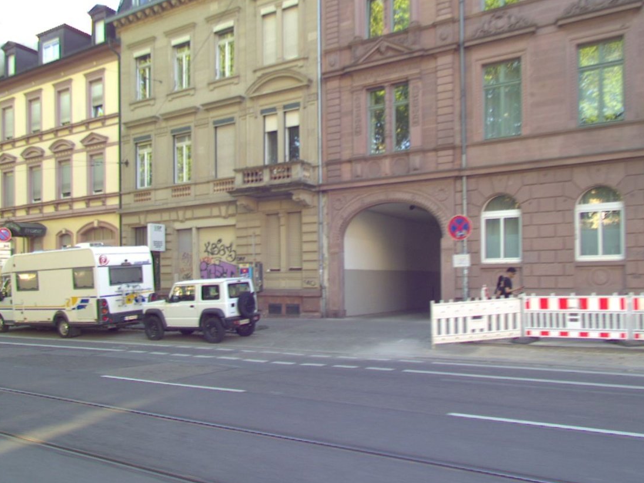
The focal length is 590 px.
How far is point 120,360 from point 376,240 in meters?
13.0

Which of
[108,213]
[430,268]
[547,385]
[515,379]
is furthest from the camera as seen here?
[430,268]

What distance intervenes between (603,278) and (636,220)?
5.48 ft

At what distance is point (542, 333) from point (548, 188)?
505cm

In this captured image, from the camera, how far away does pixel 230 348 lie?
15206 mm

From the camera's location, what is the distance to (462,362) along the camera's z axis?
476 inches

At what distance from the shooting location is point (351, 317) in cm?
2106

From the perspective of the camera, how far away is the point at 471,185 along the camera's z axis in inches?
715

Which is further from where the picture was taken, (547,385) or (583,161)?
(583,161)

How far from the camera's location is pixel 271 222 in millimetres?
22065

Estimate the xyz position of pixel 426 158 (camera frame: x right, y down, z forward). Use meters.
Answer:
(3.26, -2.52, 18.87)

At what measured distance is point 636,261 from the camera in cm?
1587

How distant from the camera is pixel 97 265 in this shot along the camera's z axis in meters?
17.2

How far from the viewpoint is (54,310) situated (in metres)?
18.2

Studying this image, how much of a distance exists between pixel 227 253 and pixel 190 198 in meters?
2.91

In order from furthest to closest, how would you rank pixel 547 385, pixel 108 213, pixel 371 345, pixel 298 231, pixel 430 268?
pixel 430 268, pixel 108 213, pixel 298 231, pixel 371 345, pixel 547 385

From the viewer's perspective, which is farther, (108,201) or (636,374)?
(108,201)

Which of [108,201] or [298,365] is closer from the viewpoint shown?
[298,365]

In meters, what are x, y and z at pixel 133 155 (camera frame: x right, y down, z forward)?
(-8.40, -3.72, 25.80)

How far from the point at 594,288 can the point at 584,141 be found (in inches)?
155

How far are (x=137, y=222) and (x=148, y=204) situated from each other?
1018mm

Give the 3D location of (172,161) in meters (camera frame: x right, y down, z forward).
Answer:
(-6.32, -3.25, 24.60)

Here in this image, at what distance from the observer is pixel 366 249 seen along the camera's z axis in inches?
886
